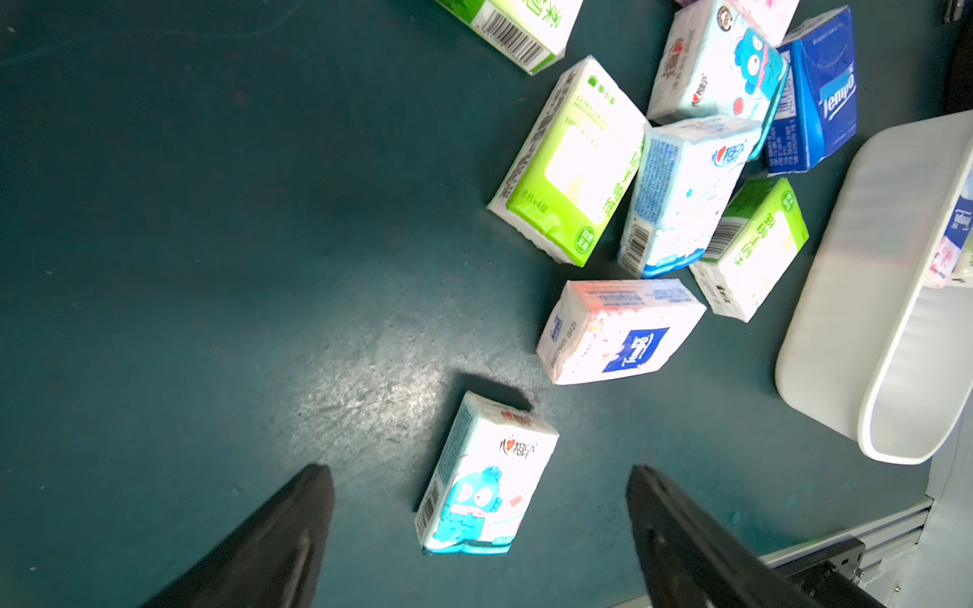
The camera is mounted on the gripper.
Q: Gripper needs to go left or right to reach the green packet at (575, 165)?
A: Right
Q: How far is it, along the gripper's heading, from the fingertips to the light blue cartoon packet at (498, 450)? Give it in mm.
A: 56 mm
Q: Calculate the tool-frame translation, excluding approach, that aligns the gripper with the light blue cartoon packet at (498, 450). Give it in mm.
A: Right: 8 mm / down: 51 mm
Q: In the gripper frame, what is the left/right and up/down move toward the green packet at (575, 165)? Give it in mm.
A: Right: 41 mm / up: 68 mm
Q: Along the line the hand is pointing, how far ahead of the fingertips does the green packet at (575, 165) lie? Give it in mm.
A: 97 mm
